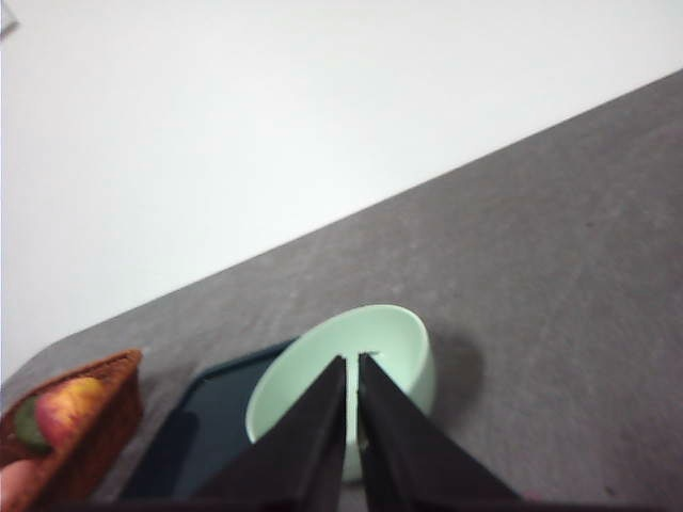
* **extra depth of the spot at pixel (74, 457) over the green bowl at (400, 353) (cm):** 7.2
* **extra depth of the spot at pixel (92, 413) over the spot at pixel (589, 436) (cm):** 18.4
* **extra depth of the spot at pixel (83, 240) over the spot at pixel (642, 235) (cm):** 47.0
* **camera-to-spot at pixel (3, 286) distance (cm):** 92.2
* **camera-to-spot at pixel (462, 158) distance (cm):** 70.8
